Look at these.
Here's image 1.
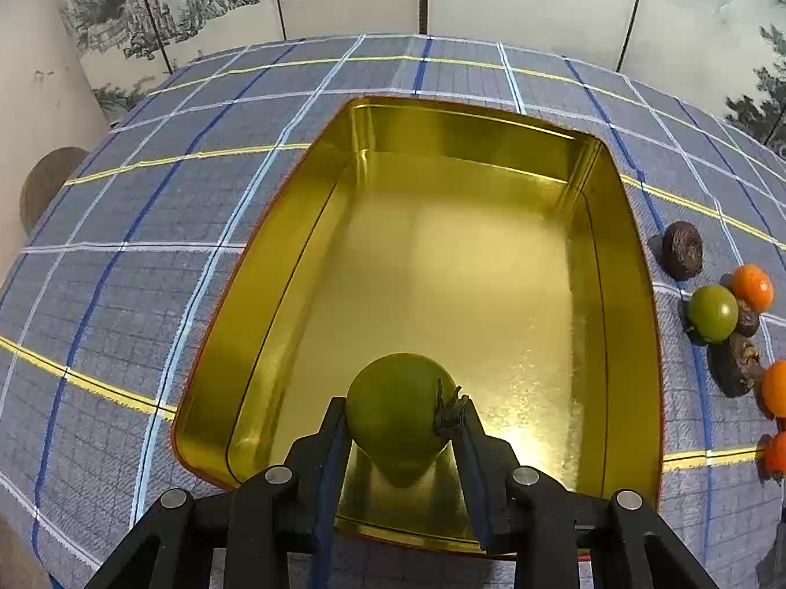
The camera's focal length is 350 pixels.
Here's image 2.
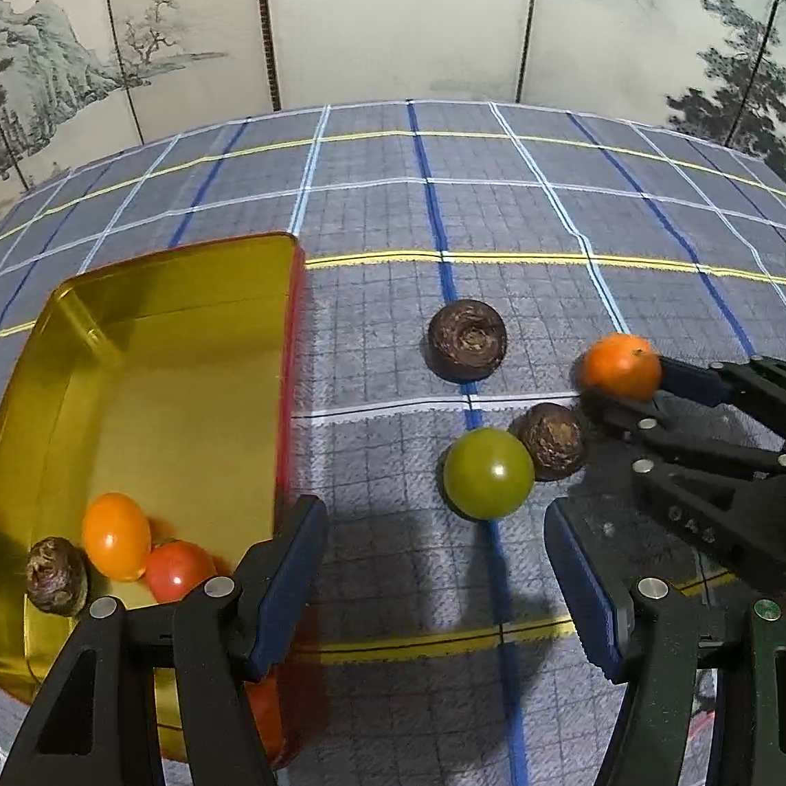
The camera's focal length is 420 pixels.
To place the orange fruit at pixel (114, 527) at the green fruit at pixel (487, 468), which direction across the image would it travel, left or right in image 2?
right
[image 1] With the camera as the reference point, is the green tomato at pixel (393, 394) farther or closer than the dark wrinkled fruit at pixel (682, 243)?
closer
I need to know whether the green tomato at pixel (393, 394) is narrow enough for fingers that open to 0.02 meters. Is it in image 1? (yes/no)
No.
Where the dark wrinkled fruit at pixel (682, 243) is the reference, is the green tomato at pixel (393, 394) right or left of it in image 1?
left
